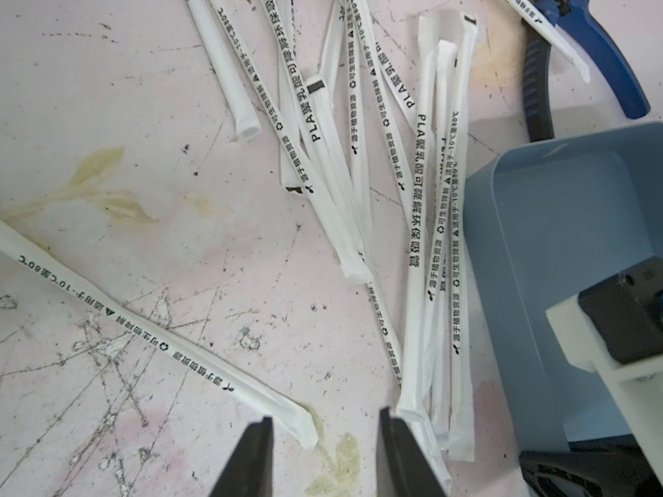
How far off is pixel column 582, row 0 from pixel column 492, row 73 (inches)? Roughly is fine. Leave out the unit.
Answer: 4
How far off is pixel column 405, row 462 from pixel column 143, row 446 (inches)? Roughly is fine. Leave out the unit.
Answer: 7
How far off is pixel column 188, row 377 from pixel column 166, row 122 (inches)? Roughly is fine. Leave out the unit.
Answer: 5
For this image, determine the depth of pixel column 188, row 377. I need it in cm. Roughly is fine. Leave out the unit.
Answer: 22
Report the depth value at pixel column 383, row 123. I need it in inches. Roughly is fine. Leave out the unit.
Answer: 11
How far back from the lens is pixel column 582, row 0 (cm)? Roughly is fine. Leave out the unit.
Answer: 32
